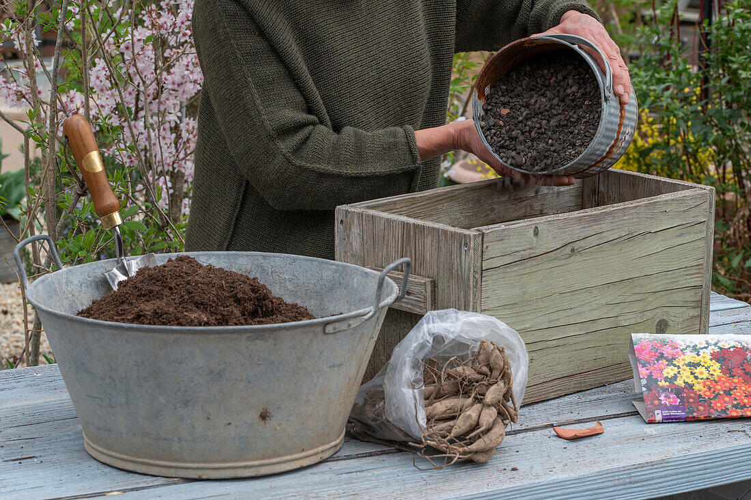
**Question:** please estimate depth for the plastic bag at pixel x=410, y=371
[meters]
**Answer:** 1.283 m

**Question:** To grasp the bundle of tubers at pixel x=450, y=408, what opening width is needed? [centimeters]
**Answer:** 11.2 cm

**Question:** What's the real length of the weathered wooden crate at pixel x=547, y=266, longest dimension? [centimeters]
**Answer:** 44.8 cm

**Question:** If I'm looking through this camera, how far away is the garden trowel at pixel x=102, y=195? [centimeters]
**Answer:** 136.8 cm

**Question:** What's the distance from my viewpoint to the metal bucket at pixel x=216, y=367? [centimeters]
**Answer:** 116.3 cm

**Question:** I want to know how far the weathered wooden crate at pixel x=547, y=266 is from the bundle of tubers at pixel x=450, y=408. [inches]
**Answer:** 8.9 in

